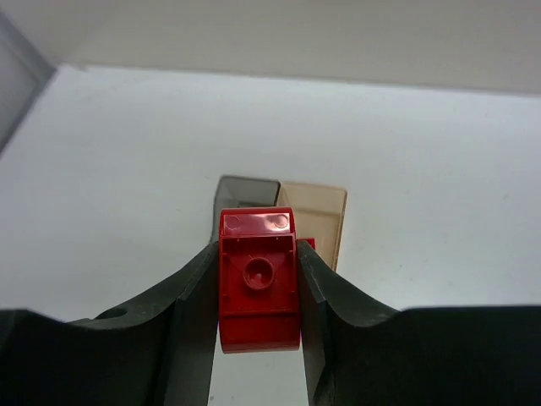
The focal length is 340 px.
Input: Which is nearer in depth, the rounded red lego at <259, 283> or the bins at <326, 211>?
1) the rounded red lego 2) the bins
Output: 1
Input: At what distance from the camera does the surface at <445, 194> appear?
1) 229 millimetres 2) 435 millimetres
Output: 2
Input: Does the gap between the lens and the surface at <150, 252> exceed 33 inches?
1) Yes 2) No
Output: 2
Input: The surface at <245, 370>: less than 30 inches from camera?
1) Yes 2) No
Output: 1
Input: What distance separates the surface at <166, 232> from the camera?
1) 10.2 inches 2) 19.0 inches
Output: 2
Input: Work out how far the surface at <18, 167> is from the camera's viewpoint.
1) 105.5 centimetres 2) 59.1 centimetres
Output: 2
